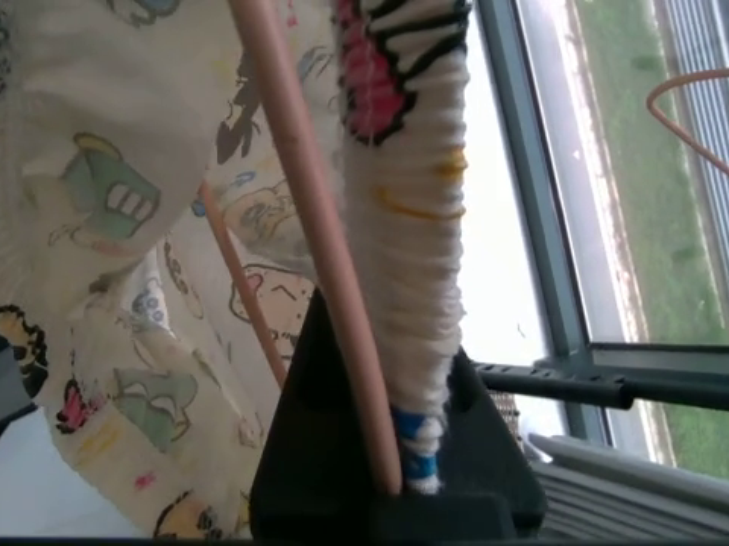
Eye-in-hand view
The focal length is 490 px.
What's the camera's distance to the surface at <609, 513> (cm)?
It's about 117.1 centimeters away.
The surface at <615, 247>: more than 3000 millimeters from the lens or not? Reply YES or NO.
NO.
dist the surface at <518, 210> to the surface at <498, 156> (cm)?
roughly 16.2 centimeters
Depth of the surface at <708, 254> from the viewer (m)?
I'd say 1.196 meters.
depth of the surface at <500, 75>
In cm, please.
It's 145.4 centimeters away.
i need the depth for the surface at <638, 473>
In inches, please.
Maybe 44.9 inches.
